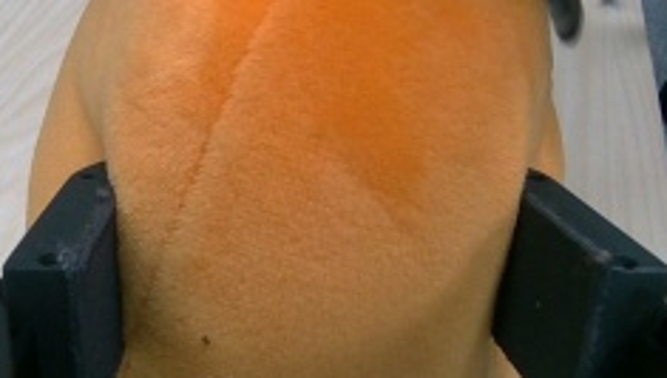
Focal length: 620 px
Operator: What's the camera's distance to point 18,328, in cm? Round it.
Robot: Approximately 6 cm.
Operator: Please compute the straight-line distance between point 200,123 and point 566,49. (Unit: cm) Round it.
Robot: Approximately 26 cm.
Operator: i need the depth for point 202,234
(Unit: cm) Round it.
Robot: Approximately 7 cm.
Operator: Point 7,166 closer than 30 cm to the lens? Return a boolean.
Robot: True
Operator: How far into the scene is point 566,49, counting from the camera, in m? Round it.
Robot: Approximately 0.29 m.
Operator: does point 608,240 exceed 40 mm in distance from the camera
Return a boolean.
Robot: True
